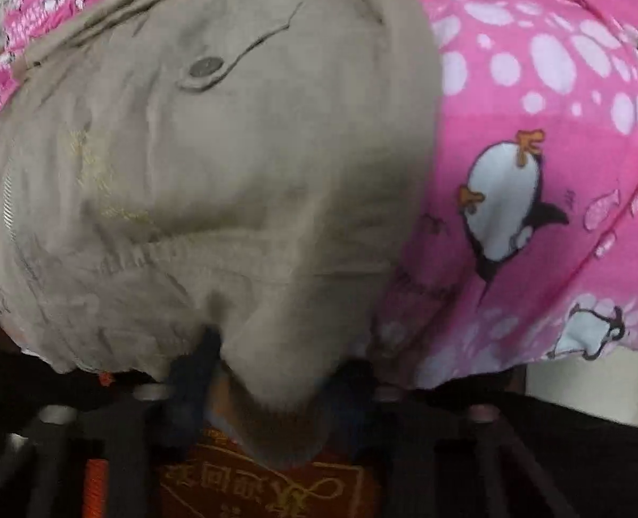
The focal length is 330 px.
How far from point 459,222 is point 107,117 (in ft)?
0.49

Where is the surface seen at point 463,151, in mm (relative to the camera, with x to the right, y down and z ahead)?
(42, -30, 83)

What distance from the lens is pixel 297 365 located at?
102mm

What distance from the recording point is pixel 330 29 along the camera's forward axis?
9.7 cm

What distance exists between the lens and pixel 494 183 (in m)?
0.08

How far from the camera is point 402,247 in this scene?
9.6 cm

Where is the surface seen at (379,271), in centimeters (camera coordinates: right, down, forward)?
(1.8, 0.4, 9.6)

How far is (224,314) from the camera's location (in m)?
0.11

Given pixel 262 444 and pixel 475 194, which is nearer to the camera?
pixel 475 194

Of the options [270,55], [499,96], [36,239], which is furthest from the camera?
[36,239]

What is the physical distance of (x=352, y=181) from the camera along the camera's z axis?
0.09 m

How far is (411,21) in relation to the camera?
0.267ft

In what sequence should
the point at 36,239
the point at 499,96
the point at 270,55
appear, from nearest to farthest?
the point at 499,96 → the point at 270,55 → the point at 36,239

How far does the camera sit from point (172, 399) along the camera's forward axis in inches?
3.28

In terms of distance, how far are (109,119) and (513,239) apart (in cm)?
16.8

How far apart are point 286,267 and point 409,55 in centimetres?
7.5

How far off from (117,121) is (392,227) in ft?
0.40

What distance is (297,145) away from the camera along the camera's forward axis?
93 millimetres

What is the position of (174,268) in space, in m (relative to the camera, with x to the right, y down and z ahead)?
(-0.055, 0.004, 0.116)

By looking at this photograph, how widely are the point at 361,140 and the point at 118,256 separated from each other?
4.26 inches

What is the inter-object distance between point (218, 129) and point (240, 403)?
3.84 inches

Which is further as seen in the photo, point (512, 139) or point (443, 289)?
point (443, 289)
